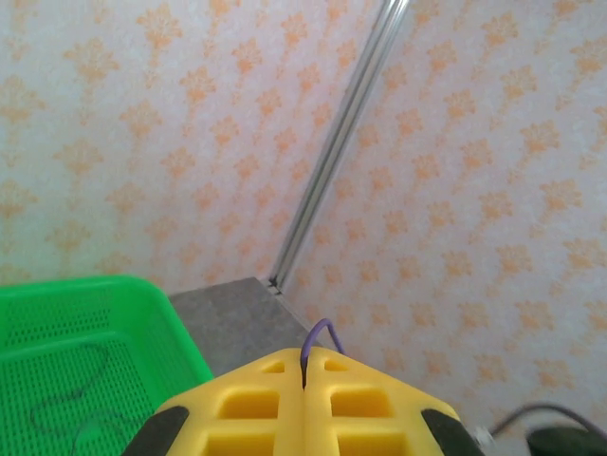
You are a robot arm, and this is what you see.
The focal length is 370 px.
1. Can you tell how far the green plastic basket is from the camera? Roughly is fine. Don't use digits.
fifty-four centimetres
